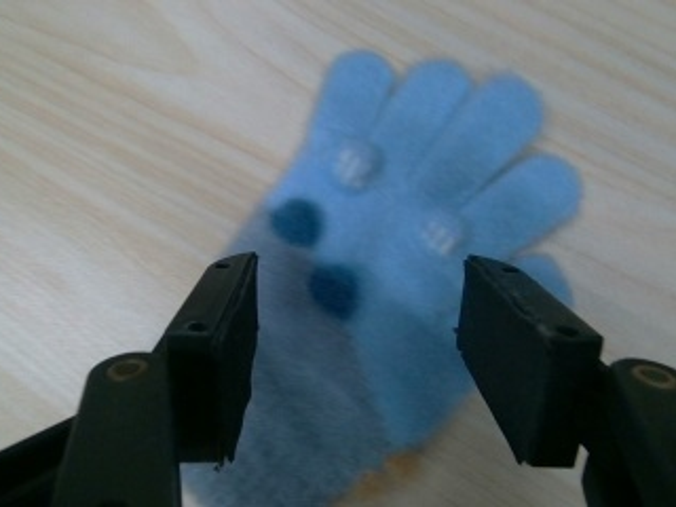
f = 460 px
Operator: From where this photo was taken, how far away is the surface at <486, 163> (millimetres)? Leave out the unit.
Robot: 128
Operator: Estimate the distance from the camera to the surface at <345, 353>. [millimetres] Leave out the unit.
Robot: 125
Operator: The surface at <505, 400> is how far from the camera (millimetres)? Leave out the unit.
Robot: 82
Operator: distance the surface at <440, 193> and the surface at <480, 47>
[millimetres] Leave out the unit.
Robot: 44
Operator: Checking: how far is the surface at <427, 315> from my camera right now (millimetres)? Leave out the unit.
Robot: 125
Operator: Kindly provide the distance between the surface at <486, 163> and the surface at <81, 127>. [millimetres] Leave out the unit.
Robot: 119
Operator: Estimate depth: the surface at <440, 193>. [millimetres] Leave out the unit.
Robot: 128
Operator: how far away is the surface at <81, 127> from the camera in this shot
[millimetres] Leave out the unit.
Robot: 134
